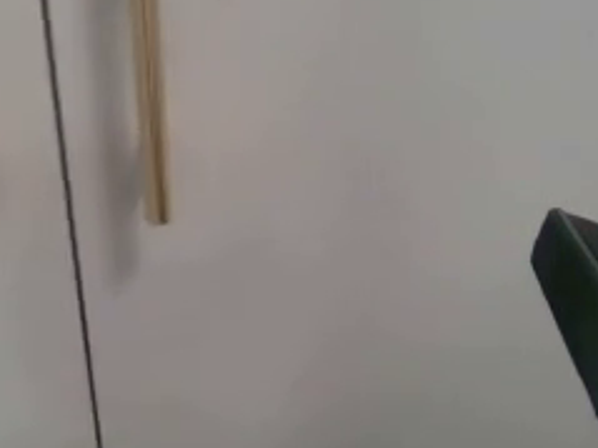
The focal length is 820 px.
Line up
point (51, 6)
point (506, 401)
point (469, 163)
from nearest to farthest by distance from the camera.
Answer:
point (51, 6) → point (469, 163) → point (506, 401)

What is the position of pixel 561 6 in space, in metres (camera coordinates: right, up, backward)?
(0.094, 0.079, -0.320)

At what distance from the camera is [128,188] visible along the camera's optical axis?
0.327 metres

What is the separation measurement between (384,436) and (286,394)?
2.50 inches

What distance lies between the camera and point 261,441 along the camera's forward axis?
416 millimetres

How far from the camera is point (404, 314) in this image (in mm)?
386

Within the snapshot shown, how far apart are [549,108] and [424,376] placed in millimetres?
144

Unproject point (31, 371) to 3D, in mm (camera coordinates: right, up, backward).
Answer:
(-128, -70, -368)

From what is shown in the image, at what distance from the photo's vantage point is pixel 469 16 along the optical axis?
0.315 metres

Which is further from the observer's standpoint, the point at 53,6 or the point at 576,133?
the point at 576,133

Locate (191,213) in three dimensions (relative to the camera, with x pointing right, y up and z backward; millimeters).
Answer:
(-46, 4, -338)

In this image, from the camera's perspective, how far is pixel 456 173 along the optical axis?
1.149 ft

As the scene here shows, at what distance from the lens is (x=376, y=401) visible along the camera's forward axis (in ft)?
1.357

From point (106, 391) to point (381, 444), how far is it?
0.490 ft

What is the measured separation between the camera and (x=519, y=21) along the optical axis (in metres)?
0.320

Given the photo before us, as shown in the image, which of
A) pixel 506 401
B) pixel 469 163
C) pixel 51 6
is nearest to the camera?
pixel 51 6

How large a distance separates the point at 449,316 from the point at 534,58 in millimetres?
125

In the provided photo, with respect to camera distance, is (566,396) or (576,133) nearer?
(576,133)

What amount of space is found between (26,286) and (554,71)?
233 mm

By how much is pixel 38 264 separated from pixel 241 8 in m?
0.137

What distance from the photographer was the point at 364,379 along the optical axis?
40.4 cm

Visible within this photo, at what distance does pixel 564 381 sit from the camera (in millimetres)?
427

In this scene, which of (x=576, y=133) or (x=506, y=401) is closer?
(x=576, y=133)
